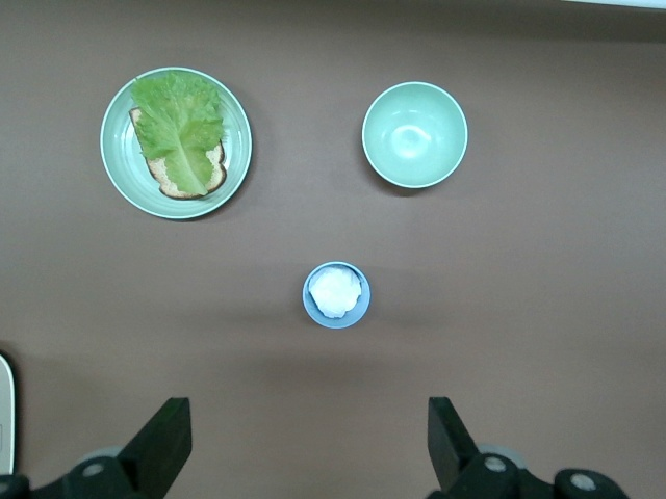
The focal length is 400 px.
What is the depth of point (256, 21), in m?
0.55
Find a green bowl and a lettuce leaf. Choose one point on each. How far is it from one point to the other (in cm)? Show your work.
Green bowl: pixel (414, 125), depth ≈ 55.0 cm
Lettuce leaf: pixel (179, 125), depth ≈ 52.0 cm
Gap in the image plane ≈ 31.0 cm
Depth gap = 55.0 - 52.0 = 3.0 cm
Distance = sqrt(gap in the image plane^2 + depth gap^2) = sqrt(31.0^2 + 3.0^2) = 31.1 cm
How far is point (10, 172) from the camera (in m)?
0.55
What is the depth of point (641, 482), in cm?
60.3
